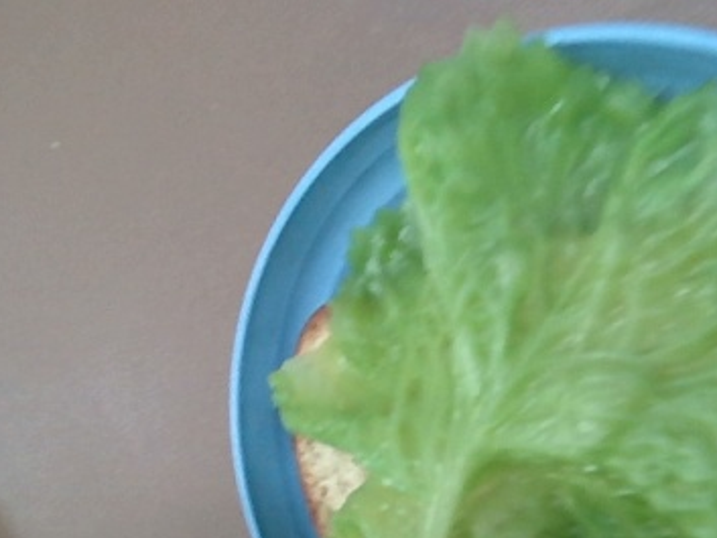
Next: the spot at (415,124) or the spot at (70,331), which is closer to the camera?

The spot at (415,124).

Checking: how far is the spot at (435,421) from the spot at (395,98) in centimetres? Round it.

8 centimetres.

From the viewpoint of this shot, is the spot at (179,283) under 21 centimetres away?

Nope.

Does the spot at (667,183) sit beyond the 40 centimetres mark from the camera?

Nope.

distance from camera to the spot at (435,421) in centimetres? Round it.

16 centimetres.

